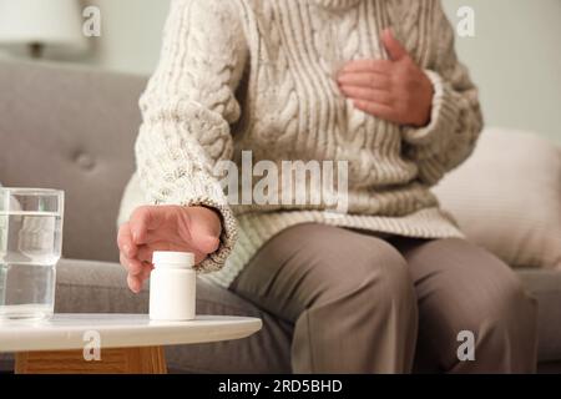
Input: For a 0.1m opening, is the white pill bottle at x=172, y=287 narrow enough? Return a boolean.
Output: True
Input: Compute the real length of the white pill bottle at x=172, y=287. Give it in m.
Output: 0.08m
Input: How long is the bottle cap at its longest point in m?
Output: 0.05m
